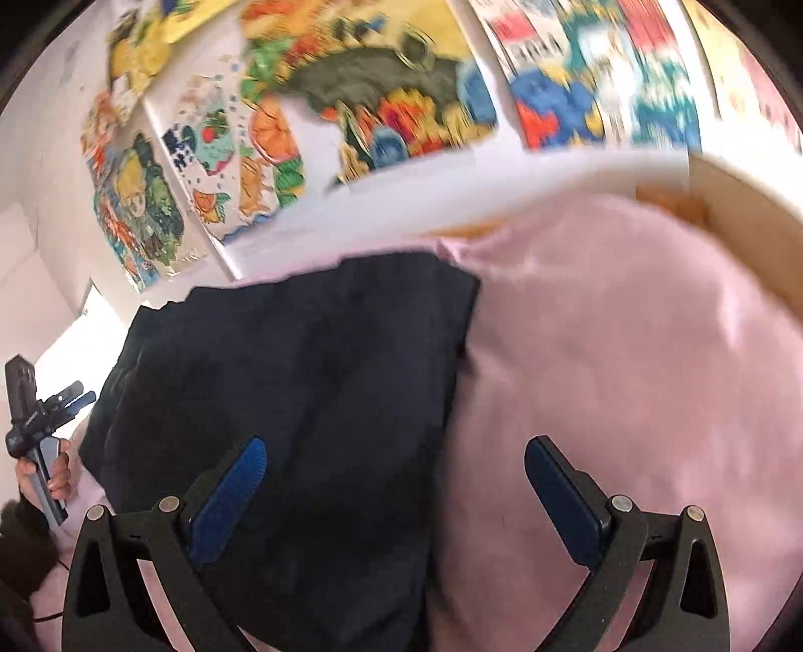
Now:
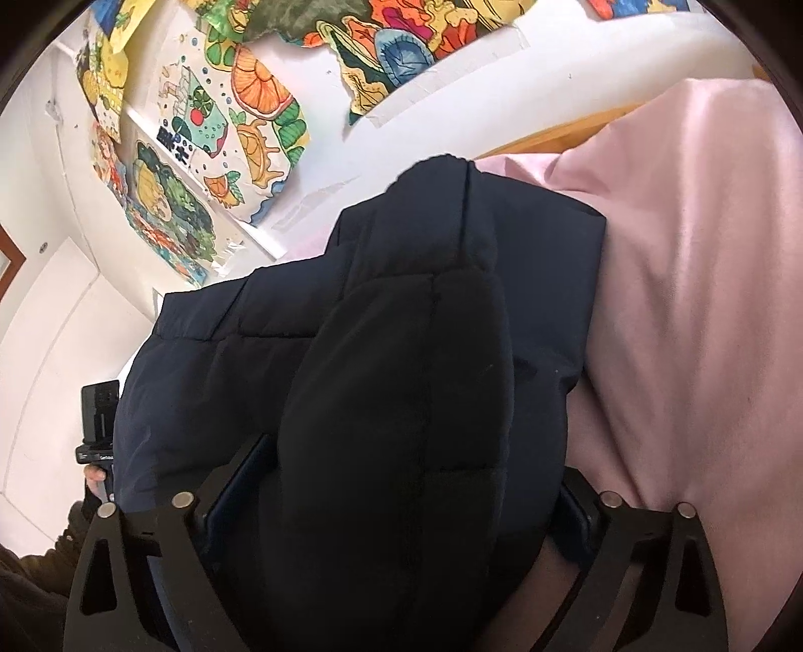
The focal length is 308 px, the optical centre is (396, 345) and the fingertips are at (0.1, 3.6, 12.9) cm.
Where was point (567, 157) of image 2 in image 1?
[476, 246]
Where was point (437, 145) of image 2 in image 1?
[390, 219]
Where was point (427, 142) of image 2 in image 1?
[383, 215]
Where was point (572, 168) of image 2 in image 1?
[477, 253]
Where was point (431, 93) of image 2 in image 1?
[398, 181]
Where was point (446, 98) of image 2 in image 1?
[408, 188]
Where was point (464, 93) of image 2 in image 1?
[420, 187]
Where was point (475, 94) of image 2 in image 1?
[427, 189]
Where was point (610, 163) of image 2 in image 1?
[500, 253]
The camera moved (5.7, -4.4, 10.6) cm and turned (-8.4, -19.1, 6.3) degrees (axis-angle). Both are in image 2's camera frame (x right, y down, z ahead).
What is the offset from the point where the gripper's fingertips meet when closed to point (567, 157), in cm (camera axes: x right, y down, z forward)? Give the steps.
Same point in image 1: (476, 246)
Lens distortion: too large to triangulate
Estimated depth ≈ 13.9 cm
Right of the camera ≈ 10.4 cm
Down from the camera ≈ -11.4 cm
From the fingertips = (right, down, depth) − fingertips = (10.4, -11.4, 13.9) − (0.1, 3.6, 12.9) = (10.3, -15.0, 1.0) cm
Between the fingers? no
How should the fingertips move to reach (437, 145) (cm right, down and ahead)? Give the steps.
Same point in image 1: (390, 219)
Lens distortion: too large to triangulate
Estimated depth ≈ 24.5 cm
Right of the camera ≈ 3.9 cm
Down from the camera ≈ -18.9 cm
From the fingertips = (right, down, depth) − fingertips = (3.9, -18.9, 24.5) − (0.1, 3.6, 12.9) = (3.8, -22.5, 11.6) cm
Between the fingers? no
